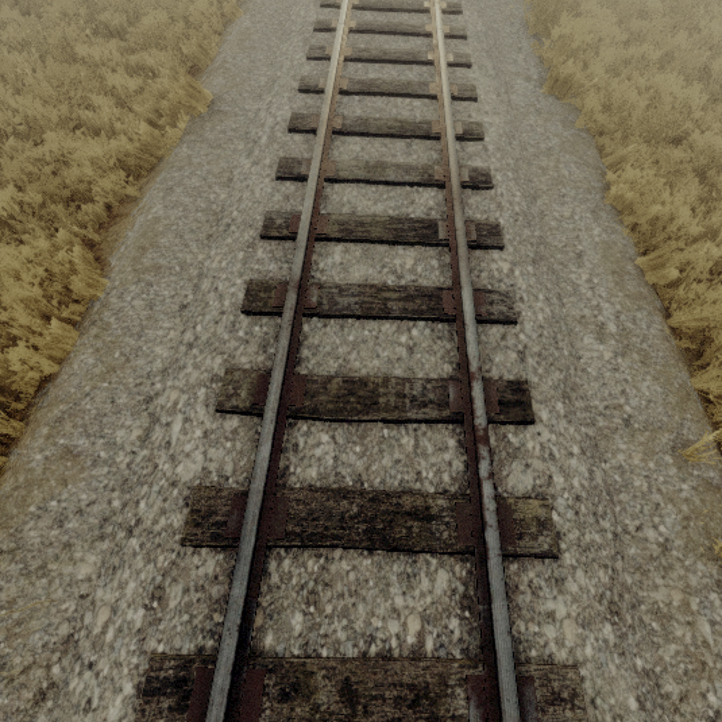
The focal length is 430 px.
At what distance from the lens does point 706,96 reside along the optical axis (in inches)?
258

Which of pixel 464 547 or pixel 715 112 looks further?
pixel 715 112

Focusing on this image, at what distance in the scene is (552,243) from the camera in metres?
4.72

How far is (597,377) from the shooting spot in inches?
148

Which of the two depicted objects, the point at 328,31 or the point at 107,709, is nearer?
the point at 107,709

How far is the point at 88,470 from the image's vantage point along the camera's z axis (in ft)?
11.0

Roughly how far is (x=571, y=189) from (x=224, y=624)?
18.6 feet

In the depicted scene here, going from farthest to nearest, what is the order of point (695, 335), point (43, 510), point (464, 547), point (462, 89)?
1. point (462, 89)
2. point (695, 335)
3. point (43, 510)
4. point (464, 547)

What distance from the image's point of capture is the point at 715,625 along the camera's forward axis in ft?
8.78

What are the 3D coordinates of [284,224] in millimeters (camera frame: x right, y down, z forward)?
(-786, -1406, 4589)

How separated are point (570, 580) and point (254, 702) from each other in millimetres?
2042

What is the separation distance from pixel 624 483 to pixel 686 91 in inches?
260

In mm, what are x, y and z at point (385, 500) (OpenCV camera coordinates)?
(176, 975, 2978)

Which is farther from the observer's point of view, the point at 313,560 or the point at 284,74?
the point at 284,74

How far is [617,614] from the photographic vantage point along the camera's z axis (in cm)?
264

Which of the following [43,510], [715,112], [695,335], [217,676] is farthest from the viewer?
[715,112]

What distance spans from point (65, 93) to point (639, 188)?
8.49 m

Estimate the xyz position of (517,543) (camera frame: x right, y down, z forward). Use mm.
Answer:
(1053, 1224, 2798)

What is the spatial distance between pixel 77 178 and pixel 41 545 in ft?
15.8

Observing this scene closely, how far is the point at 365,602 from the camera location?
8.78ft

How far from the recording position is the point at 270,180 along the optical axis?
5.10m

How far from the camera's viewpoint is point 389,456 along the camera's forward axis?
10.5 ft

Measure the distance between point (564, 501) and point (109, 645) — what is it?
10.1 feet
